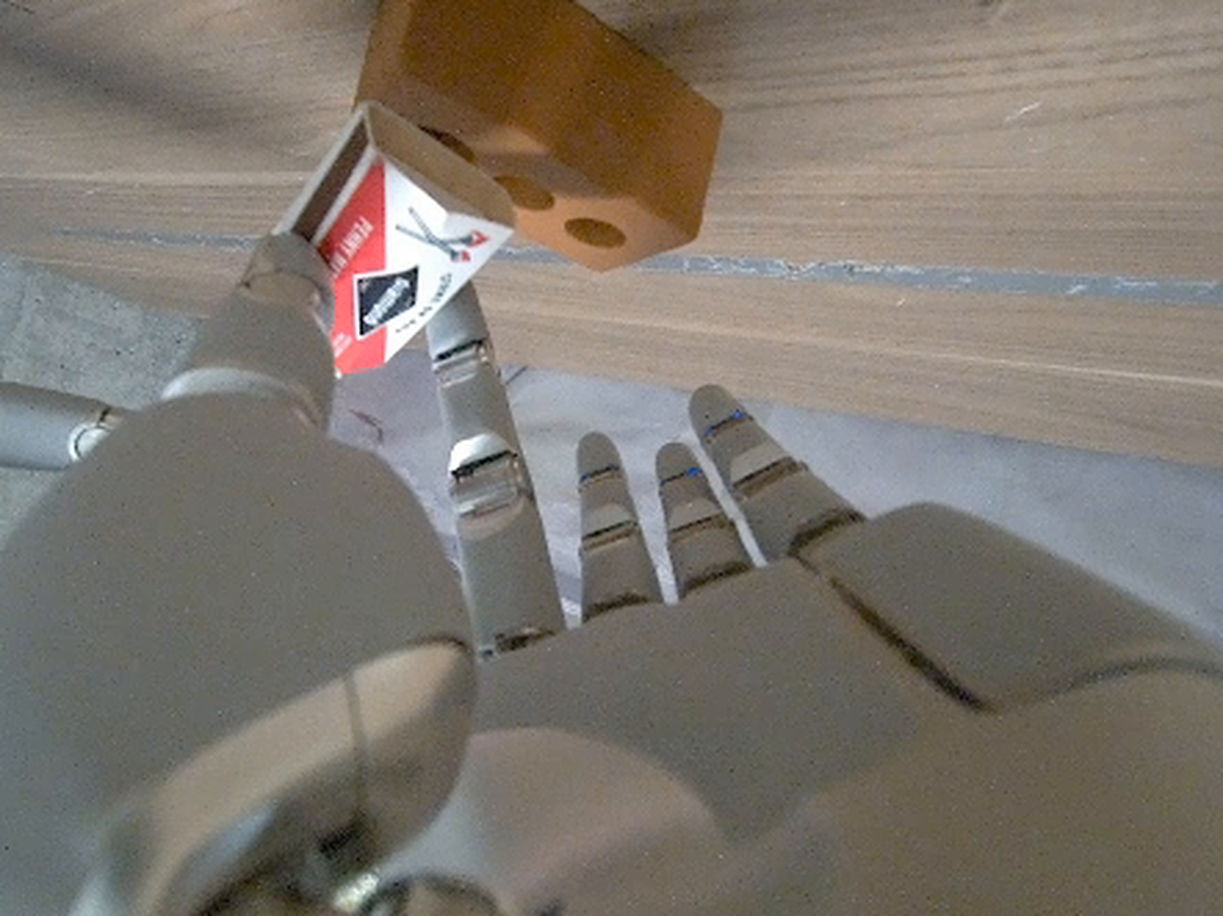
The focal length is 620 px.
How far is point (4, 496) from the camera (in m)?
0.807
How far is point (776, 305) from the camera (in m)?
0.326
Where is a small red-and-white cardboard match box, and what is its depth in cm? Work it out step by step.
Location: (402, 214)
Edge pixels: (313, 175), (444, 302)
Size in the image = √((444 − 313)² + (302 − 175)²) = 182 px
True size ≈ 3.4 cm
Distance = focal length × true size / size in the image = 620 × 3.4 / 182 = 11.6 cm
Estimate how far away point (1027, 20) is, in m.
0.138
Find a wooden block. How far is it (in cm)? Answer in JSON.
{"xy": [499, 65], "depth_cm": 15.5}
